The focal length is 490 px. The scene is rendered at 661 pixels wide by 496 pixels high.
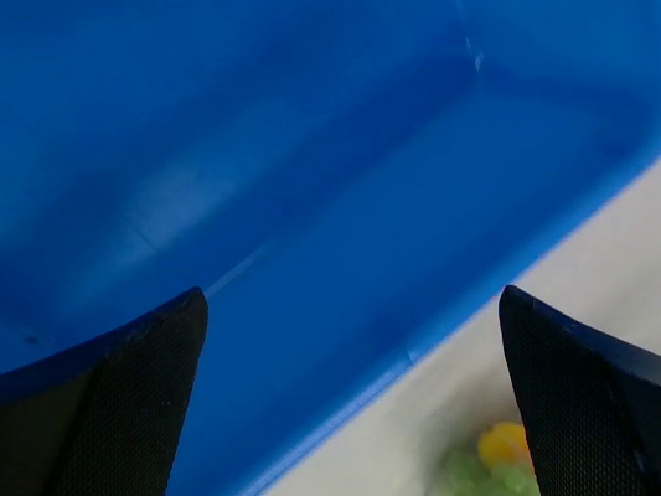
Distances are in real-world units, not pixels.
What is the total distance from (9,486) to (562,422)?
0.10m

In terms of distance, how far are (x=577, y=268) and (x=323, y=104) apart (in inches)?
11.94

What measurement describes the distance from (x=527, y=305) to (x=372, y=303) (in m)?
0.12

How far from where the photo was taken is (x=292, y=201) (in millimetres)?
303

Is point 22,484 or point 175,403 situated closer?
point 22,484

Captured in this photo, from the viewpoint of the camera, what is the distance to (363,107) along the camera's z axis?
0.30m

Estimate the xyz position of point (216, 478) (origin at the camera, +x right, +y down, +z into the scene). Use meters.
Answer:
(-0.052, 0.106, 0.227)

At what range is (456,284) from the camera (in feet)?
0.75

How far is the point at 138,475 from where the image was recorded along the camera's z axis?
10.7cm

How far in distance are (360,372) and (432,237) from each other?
3.15 inches

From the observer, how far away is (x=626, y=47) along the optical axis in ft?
0.73

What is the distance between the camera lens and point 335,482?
43.9 cm

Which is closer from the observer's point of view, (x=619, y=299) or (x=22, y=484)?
(x=22, y=484)

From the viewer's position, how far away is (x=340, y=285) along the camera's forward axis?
0.861ft

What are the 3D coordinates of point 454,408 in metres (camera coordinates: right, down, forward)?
(0.119, 0.154, 0.461)

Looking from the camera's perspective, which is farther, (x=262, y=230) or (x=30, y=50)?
(x=262, y=230)

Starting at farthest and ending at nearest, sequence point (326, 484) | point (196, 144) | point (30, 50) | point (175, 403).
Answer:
1. point (326, 484)
2. point (196, 144)
3. point (30, 50)
4. point (175, 403)

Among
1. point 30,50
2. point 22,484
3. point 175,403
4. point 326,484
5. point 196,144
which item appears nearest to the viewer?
point 22,484

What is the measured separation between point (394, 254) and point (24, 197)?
19.3 centimetres

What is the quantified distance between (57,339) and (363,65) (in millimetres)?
235

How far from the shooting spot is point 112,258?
283 millimetres

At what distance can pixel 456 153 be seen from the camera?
281 mm

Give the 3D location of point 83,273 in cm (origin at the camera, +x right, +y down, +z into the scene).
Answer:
(-13.9, 1.4, 28.0)
